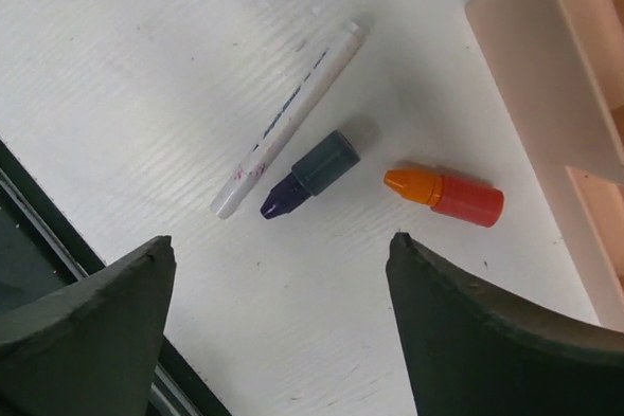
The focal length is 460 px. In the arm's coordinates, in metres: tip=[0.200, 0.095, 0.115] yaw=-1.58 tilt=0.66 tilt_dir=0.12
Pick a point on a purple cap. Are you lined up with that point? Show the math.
Purple cap: at (288, 194)
Spot straight below the gripper: (298, 186)
Gap right in the image ≈ -0.006 m
Gap up in the image ≈ -0.005 m
Image right, in the arm's axes = (cos(yaw), sin(yaw)) = (cos(-1.58), sin(-1.58)) = (-0.009, -1.000)
Image up, in the arm's axes = (-sin(yaw), cos(yaw)) = (1.000, -0.009)
Move = gap right × image right + gap up × image up = -0.006 × (-0.009, -1.000) + (-0.005) × (1.000, -0.009) = (-0.005, 0.006) m
Goal = tip + move = (0.200, 0.095) + (-0.005, 0.006) = (0.195, 0.101) m
Length of the move = √((-0.005)² + 0.006²) = 0.008 m
Lined up (within 0.02 m)? 0.008 < 0.02, so yes
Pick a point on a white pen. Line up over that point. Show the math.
White pen: at (348, 40)
Spot straight below the gripper: (298, 186)
Gap right in the image ≈ 0.023 m
Gap up in the image ≈ 0.071 m
Image right, in the arm's axes = (cos(yaw), sin(yaw)) = (cos(-1.58), sin(-1.58)) = (-0.009, -1.000)
Image up, in the arm's axes = (-sin(yaw), cos(yaw)) = (1.000, -0.009)
Move = gap right × image right + gap up × image up = 0.023 × (-0.009, -1.000) + 0.071 × (1.000, -0.009) = (0.071, -0.024) m
Goal = tip + move = (0.200, 0.095) + (0.071, -0.024) = (0.271, 0.071) m
Length of the move = √(0.071² + (-0.024)²) = 0.075 m
Lined up already (within 0.02 m)? 0.075 ≥ 0.02, so no
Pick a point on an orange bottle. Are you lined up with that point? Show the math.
Orange bottle: at (463, 199)
Spot straight below the gripper: (298, 186)
Gap right in the image ≈ 0.082 m
Gap up in the image ≈ -0.005 m
Image right, in the arm's axes = (cos(yaw), sin(yaw)) = (cos(-1.58), sin(-1.58)) = (-0.009, -1.000)
Image up, in the arm's axes = (-sin(yaw), cos(yaw)) = (1.000, -0.009)
Move = gap right × image right + gap up × image up = 0.082 × (-0.009, -1.000) + (-0.005) × (1.000, -0.009) = (-0.006, -0.082) m
Goal = tip + move = (0.200, 0.095) + (-0.006, -0.082) = (0.194, 0.013) m
Length of the move = √((-0.006)² + (-0.082)²) = 0.082 m
Lined up (within 0.02 m)? 0.082 ≥ 0.02, so no
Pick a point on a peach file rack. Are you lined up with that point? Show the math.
Peach file rack: at (603, 32)
Spot straight below the gripper: (298, 186)
Gap right in the image ≈ 0.146 m
Gap up in the image ≈ 0.075 m
Image right, in the arm's axes = (cos(yaw), sin(yaw)) = (cos(-1.58), sin(-1.58)) = (-0.009, -1.000)
Image up, in the arm's axes = (-sin(yaw), cos(yaw)) = (1.000, -0.009)
Move = gap right × image right + gap up × image up = 0.146 × (-0.009, -1.000) + 0.075 × (1.000, -0.009) = (0.074, -0.147) m
Goal = tip + move = (0.200, 0.095) + (0.074, -0.147) = (0.274, -0.052) m
Length of the move = √(0.074² + (-0.147)²) = 0.165 m
Lined up (within 0.02 m)? 0.165 ≥ 0.02, so no
